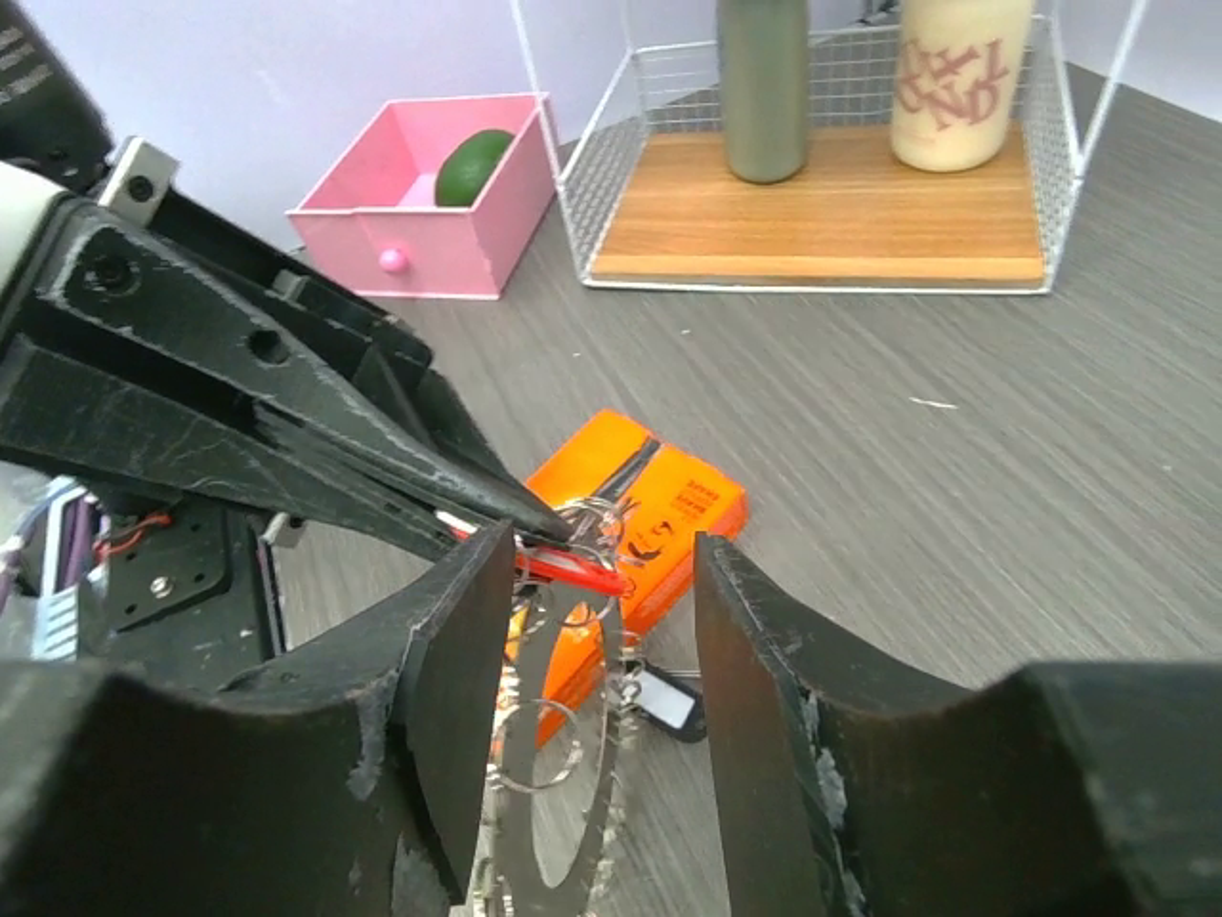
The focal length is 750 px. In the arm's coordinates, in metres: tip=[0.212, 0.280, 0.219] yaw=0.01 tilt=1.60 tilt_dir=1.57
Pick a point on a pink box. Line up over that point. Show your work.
Pink box: pixel (375, 234)
Going straight down, the gripper lands at: (696, 835)
Offset right in the image ≈ -0.192 m
Offset up in the image ≈ 0.379 m
Image right, in the arm's axes = (cos(yaw), sin(yaw)) = (cos(0.01), sin(0.01)) = (1.000, 0.010)
Image up, in the arm's axes = (-sin(yaw), cos(yaw)) = (-0.010, 1.000)
Move = offset right × image right + offset up × image up = -0.192 × (1.000, 0.010) + 0.379 × (-0.010, 1.000) = (-0.196, 0.377) m
New position = tip + move = (0.212, 0.280) + (-0.196, 0.377) = (0.016, 0.657) m
Length of the move = √((-0.196)² + 0.377²) = 0.425 m
Already lined up (within 0.02 m)? 0.425 ≥ 0.02, so no
